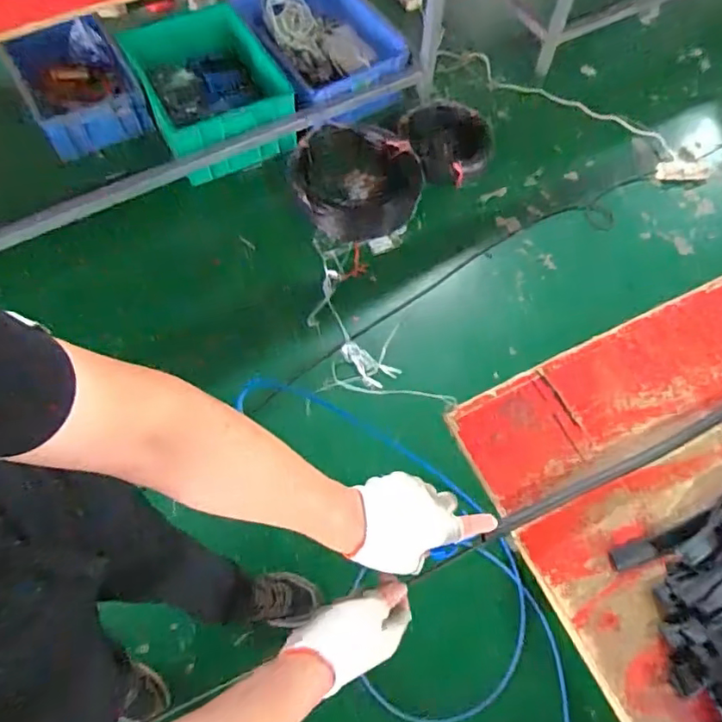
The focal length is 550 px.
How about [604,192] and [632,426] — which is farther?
[604,192]

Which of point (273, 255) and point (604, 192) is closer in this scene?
point (273, 255)

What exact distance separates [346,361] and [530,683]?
98.5cm

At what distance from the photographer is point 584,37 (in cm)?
207.3

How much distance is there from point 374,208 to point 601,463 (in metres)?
1.29

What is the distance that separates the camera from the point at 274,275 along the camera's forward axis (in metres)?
1.66

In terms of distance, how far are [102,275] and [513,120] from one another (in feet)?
4.91

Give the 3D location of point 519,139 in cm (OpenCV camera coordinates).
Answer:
(56.2, -78.5, 195.7)

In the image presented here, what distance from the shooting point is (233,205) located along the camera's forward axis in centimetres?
172.6

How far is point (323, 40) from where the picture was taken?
6.637ft

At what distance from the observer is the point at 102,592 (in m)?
0.79

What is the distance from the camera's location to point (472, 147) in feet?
5.99

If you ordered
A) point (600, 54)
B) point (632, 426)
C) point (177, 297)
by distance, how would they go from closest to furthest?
point (632, 426)
point (177, 297)
point (600, 54)

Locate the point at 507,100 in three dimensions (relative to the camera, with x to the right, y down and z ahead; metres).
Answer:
(0.540, -0.964, 2.047)

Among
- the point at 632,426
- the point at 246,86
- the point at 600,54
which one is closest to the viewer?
the point at 632,426

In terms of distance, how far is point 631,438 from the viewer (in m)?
0.71

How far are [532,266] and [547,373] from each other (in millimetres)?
1024

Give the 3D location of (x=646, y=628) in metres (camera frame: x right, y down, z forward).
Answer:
(0.316, 0.296, 0.613)

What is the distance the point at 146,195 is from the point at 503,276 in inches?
43.89

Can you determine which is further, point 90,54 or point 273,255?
point 90,54

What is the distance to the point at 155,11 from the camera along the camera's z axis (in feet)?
6.87

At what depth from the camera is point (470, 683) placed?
121.2 cm
